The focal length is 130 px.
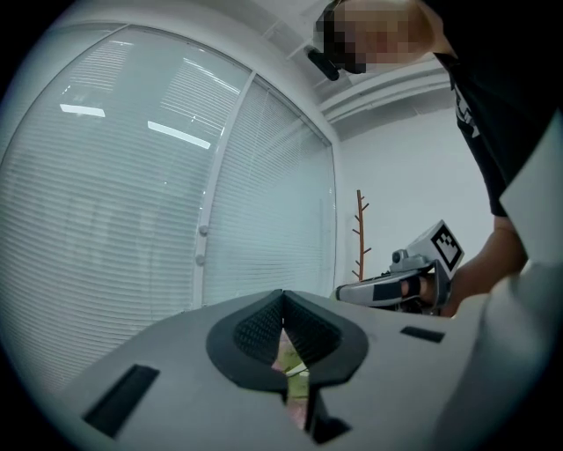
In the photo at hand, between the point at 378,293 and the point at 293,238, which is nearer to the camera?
the point at 378,293

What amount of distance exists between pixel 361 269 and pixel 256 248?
0.985 m

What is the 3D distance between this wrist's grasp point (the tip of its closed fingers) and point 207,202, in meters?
0.480

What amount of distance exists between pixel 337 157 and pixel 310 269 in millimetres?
1336

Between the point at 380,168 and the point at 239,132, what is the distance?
56.48 inches

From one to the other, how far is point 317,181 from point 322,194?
0.406 feet

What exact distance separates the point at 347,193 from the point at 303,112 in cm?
97.8

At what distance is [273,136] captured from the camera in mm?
769

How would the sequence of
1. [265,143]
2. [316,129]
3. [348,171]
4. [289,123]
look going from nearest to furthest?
[265,143] < [289,123] < [316,129] < [348,171]

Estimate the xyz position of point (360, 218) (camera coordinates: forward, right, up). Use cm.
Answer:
(111.9, 72.6, 6.7)

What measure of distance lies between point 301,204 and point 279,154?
1.182ft

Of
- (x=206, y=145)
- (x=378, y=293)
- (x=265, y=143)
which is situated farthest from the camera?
(x=265, y=143)

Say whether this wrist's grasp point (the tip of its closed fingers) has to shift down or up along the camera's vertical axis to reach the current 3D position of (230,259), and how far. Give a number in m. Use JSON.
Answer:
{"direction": "down", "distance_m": 0.092}

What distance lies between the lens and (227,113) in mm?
536

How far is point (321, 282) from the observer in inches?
39.04

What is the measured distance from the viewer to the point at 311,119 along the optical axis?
1.103 meters

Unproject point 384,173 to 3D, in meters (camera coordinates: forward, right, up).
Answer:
(1.150, 1.098, 0.546)

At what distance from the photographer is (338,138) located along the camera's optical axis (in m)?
1.568

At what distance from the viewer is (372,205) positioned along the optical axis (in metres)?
1.208

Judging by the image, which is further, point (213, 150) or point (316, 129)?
point (316, 129)

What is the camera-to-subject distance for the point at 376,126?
125.3 centimetres

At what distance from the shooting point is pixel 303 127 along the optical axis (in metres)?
1.051

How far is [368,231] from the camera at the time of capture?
1.198 m

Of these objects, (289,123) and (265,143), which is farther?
(289,123)

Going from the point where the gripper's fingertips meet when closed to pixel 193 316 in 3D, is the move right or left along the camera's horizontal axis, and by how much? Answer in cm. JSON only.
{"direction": "left", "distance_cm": 5.8}

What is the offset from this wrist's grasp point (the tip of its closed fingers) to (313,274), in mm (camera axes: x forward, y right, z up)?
(816, 228, -307)

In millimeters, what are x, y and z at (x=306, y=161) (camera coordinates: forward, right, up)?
(995, 201, 511)
